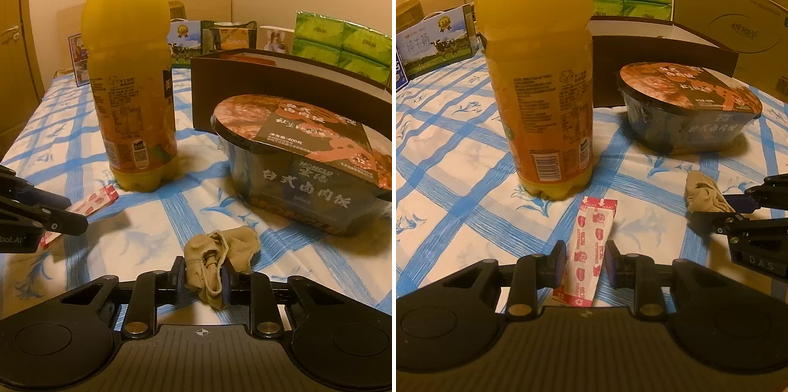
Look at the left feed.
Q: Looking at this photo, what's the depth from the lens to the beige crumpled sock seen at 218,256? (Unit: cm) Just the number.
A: 13.2
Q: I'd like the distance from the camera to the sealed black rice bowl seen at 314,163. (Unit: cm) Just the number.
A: 14.2
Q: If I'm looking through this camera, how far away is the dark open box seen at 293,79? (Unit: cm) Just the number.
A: 22.6
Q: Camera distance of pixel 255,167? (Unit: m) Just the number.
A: 0.179
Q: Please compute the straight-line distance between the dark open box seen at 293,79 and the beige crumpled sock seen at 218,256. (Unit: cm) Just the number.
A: 22.6
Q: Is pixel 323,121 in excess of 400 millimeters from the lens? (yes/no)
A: no
